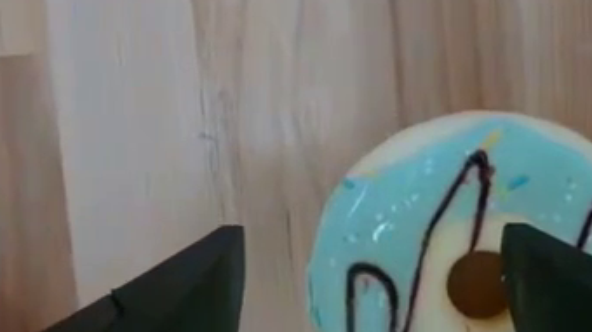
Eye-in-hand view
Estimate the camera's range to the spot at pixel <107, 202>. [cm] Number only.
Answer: 16.4
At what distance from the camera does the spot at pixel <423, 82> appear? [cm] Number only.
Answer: 14.6
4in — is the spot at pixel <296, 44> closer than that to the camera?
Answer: no
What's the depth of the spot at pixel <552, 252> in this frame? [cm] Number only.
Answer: 8.8
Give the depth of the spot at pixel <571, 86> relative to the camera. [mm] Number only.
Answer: 140
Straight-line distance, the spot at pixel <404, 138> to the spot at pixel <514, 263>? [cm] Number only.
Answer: 4.1
